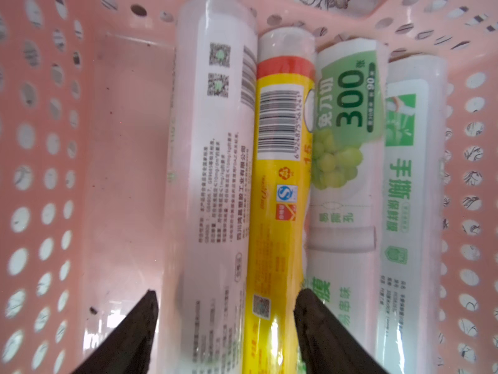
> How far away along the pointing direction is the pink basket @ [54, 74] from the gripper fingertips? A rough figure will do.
4 centimeters
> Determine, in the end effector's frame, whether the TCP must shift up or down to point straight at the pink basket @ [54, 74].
up
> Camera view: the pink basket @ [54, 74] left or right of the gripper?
left
